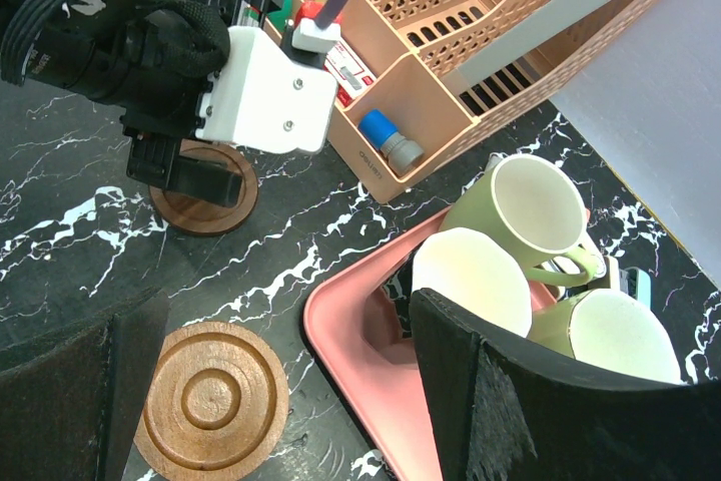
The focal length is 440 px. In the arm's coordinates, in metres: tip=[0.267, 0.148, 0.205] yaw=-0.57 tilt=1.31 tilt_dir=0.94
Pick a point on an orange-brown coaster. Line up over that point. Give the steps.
Orange-brown coaster: pixel (215, 408)
Going straight down, the gripper lands at: (235, 373)
Error right in the picture ≈ -0.012 m
Error up in the picture ≈ -0.024 m
Picture right, in the arm's axes = (cos(yaw), sin(yaw)) = (cos(-0.57), sin(-0.57)) = (0.842, -0.540)
Picture up, in the arm's axes = (-sin(yaw), cos(yaw)) = (0.540, 0.842)
Move = error right × picture right + error up × picture up = -0.012 × (0.842, -0.540) + (-0.024) × (0.540, 0.842) = (-0.023, -0.014) m
Goal = tip + move = (0.267, 0.148) + (-0.023, -0.014) = (0.244, 0.134) m
Distance to move = √((-0.023)² + (-0.014)²) = 0.027 m
Lined up before the move (within 0.02 m)? 0.027 ≥ 0.02, so no
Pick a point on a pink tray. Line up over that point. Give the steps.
Pink tray: pixel (350, 321)
Going straight down, the gripper lands at: (235, 373)
Error right in the picture ≈ 0.091 m
Error up in the picture ≈ 0.043 m
Picture right, in the arm's axes = (cos(yaw), sin(yaw)) = (cos(-0.57), sin(-0.57)) = (0.842, -0.540)
Picture up, in the arm's axes = (-sin(yaw), cos(yaw)) = (0.540, 0.842)
Move = error right × picture right + error up × picture up = 0.091 × (0.842, -0.540) + 0.043 × (0.540, 0.842) = (0.100, -0.013) m
Goal = tip + move = (0.267, 0.148) + (0.100, -0.013) = (0.367, 0.135) m
Distance to move = √(0.100² + (-0.013)²) = 0.101 m
Lined up before the move (within 0.02 m)? 0.101 ≥ 0.02, so no
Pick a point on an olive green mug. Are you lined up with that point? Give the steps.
Olive green mug: pixel (522, 205)
Going straight down, the gripper lands at: (235, 373)
Error right in the picture ≈ 0.211 m
Error up in the picture ≈ 0.122 m
Picture right, in the arm's axes = (cos(yaw), sin(yaw)) = (cos(-0.57), sin(-0.57)) = (0.842, -0.540)
Picture up, in the arm's axes = (-sin(yaw), cos(yaw)) = (0.540, 0.842)
Move = error right × picture right + error up × picture up = 0.211 × (0.842, -0.540) + 0.122 × (0.540, 0.842) = (0.244, -0.011) m
Goal = tip + move = (0.267, 0.148) + (0.244, -0.011) = (0.511, 0.137) m
Distance to move = √(0.244² + (-0.011)²) = 0.244 m
Lined up (within 0.02 m)? 0.244 ≥ 0.02, so no
